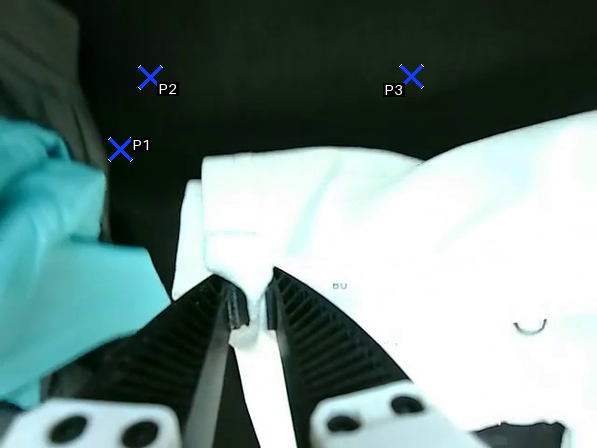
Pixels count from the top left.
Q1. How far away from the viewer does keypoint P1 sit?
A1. About 189 mm.

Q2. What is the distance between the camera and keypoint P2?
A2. About 180 mm.

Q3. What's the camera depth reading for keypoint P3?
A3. About 171 mm.

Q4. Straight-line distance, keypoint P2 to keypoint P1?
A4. About 35 mm.

